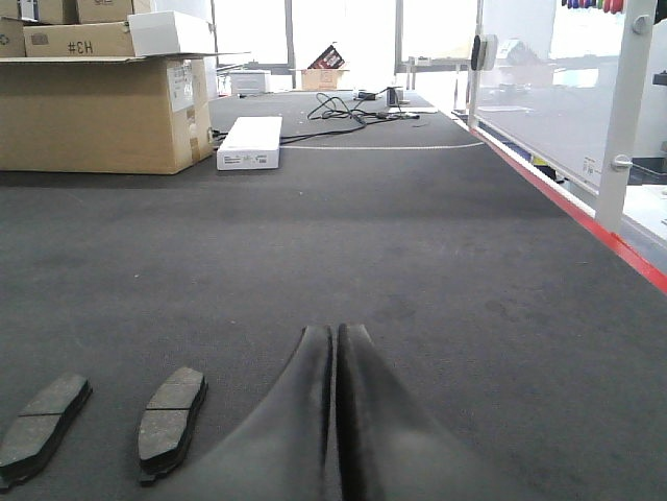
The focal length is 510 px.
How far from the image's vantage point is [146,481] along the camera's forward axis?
336 millimetres

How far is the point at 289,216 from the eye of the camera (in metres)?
0.862

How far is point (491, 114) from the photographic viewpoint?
1.601 metres

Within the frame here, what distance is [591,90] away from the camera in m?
0.907

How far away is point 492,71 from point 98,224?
1.278 meters

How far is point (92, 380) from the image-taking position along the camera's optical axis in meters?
0.443

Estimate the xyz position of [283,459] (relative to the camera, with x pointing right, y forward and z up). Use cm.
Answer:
(-0.7, 7.1, -3.1)

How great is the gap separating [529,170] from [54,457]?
1033mm

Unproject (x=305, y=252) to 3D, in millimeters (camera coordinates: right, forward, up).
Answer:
(-36, 709, -25)

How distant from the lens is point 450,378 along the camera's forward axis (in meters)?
0.436

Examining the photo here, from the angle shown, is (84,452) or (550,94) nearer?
(84,452)

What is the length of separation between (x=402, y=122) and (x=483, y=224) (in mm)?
1152

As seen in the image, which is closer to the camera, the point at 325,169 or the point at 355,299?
the point at 355,299

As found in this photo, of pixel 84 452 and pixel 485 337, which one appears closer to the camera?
pixel 84 452

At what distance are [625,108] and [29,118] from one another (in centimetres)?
117.7

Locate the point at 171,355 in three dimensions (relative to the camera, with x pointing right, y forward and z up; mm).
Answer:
(-147, 476, -112)

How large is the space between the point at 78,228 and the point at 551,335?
697 mm

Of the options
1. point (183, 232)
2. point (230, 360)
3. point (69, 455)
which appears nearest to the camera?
point (69, 455)

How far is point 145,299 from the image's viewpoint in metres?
0.585

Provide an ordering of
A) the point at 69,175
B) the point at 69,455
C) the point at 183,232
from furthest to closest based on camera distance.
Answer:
the point at 69,175 > the point at 183,232 > the point at 69,455

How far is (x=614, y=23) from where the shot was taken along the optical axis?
0.820 metres

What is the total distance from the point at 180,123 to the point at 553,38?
0.837 m

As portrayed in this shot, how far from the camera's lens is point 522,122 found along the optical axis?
1.300 metres
